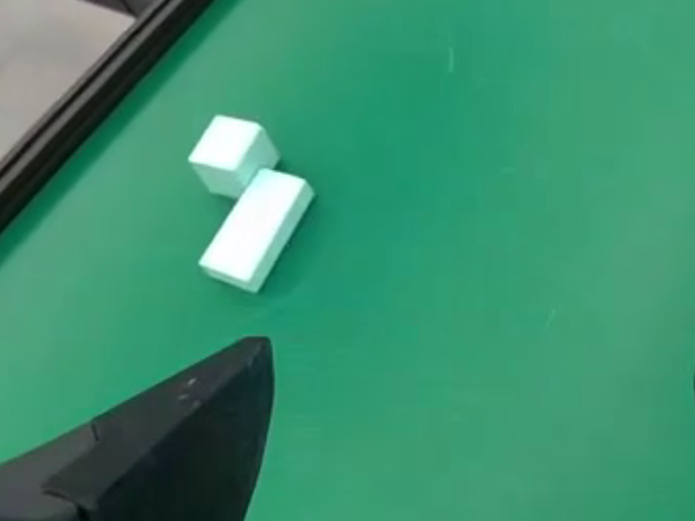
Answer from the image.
Q1. Can you estimate how far the surface at (35, 267) is from the surface at (85, 323)? Roughly is fine. Don't use digits.
A1. Five centimetres.

Q2. The surface at (411, 111) closer than the surface at (105, 460)?
A2. No.

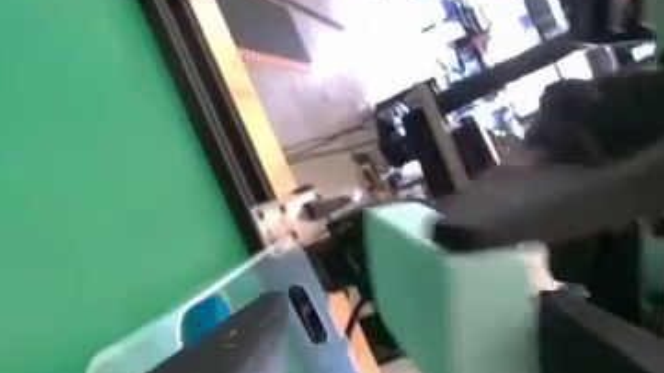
Q3. Can you estimate how far the surface at (617, 188) is from the surface at (170, 50)? Roughly is fine. Don't use digits.
A3. Fifty-four centimetres.

Q4. The surface at (170, 50) closer than the surface at (70, 113)?
A4. No.

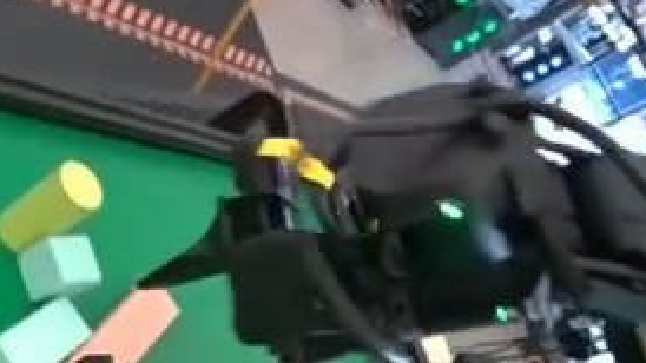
Q5. Can you estimate how far the surface at (20, 130) is from the surface at (62, 192)? Roughly is fine. Don't use digits.
A5. Ten centimetres.

Q6. The surface at (161, 3) closer than the surface at (12, 12)?
A6. No.

